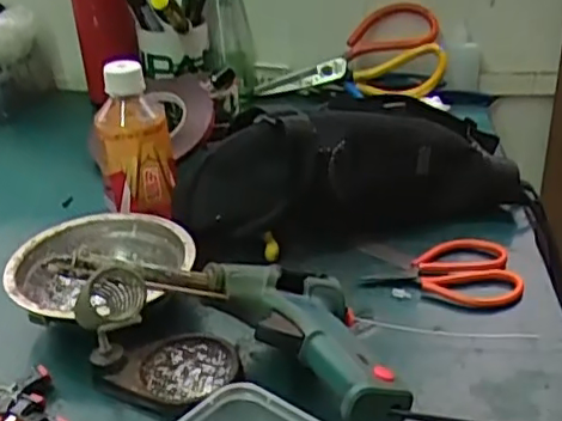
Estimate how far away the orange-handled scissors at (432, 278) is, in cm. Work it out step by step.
Edge pixels: (365, 277), (506, 308)
Physical size parallel to the image plane ≈ 10.9 cm
Size in pixels = sqrt((506 - 365)^2 + (308 - 277)^2) = 144 px
Focal length ≈ 710 px
Depth = focal length * physical size / size in pixels = 710 * 10.9 / 144 = 53.7 cm
